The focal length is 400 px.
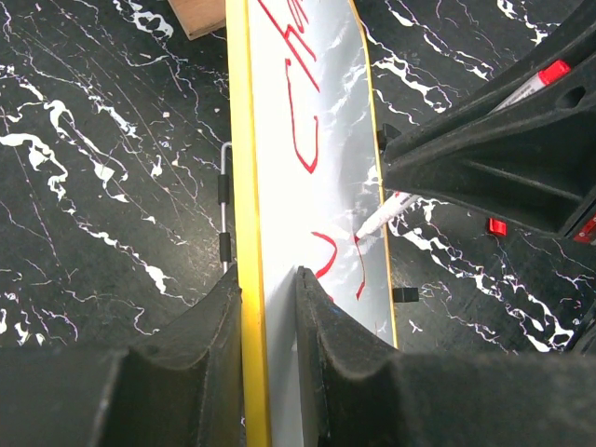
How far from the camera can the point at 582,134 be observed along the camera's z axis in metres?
0.158

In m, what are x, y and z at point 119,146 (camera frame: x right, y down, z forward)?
(-0.168, -0.072, 0.370)

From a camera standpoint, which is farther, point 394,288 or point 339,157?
point 394,288

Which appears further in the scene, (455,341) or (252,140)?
(455,341)

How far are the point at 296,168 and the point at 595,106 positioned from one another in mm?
111

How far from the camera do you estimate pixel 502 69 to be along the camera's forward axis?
45.0 cm

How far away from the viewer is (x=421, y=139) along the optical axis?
187 mm

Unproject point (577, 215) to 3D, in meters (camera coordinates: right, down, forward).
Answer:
(0.116, -0.003, 0.171)

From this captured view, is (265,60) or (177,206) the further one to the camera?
(177,206)

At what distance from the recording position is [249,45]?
0.143 meters

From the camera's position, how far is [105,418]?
0.111 feet

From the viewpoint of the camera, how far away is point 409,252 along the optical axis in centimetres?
39.8

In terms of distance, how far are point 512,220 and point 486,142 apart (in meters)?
0.040

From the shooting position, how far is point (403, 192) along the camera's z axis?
0.198m

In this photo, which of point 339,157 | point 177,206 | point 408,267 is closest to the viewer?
point 339,157

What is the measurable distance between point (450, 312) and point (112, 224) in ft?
1.081

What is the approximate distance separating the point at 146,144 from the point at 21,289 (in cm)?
16.9

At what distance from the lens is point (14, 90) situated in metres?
0.362

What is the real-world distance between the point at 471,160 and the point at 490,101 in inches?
0.99

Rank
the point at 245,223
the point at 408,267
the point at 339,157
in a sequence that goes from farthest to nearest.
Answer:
the point at 408,267 > the point at 339,157 > the point at 245,223

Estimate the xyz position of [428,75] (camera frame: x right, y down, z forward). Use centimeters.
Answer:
(13.8, -15.6, 43.4)

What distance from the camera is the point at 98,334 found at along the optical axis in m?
0.340

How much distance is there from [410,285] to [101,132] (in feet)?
1.075
